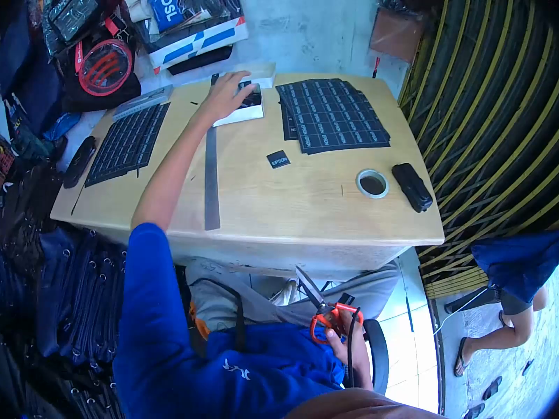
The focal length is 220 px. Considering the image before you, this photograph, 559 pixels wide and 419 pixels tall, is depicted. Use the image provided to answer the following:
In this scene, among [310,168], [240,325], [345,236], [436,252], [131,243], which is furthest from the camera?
[436,252]

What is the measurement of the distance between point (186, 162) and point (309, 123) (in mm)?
298

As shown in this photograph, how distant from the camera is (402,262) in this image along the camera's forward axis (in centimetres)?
101.9

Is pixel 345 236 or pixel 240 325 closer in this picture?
pixel 345 236

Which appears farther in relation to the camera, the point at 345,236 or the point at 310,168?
the point at 310,168

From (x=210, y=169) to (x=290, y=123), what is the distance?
214 mm

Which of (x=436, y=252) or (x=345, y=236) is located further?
(x=436, y=252)

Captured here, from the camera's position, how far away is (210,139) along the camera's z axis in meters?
0.486

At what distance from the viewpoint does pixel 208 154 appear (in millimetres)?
461

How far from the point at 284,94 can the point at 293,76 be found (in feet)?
1.037

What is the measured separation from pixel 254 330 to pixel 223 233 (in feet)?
0.872

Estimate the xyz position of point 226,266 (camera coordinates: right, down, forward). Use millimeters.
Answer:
(-210, 227, 810)

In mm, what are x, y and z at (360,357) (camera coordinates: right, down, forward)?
(148, 267, 300)

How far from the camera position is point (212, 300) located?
22.11 inches

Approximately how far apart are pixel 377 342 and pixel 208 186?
1.775ft

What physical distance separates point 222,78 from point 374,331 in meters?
0.678

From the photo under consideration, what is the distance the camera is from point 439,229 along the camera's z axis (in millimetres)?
331

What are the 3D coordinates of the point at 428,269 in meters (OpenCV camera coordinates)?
(0.798, 0.317, 0.912)

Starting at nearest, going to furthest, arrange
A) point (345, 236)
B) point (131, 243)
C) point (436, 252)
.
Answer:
point (131, 243) → point (345, 236) → point (436, 252)

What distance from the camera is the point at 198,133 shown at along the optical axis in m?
0.341

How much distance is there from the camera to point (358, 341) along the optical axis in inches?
12.23

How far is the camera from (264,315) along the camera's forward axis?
20.16 inches

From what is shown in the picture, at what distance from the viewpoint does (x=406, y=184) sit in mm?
366
